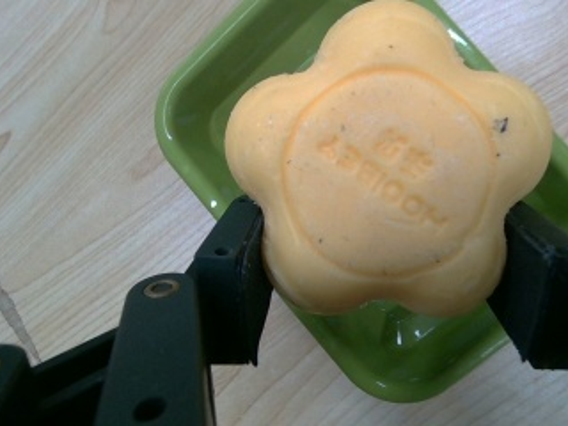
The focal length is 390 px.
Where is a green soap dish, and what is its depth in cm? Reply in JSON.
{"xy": [405, 354], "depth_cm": 13.4}
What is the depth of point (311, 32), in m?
0.126
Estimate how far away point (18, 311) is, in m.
0.175
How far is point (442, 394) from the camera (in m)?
0.149
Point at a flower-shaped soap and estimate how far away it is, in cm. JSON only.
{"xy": [389, 144], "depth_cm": 6.0}
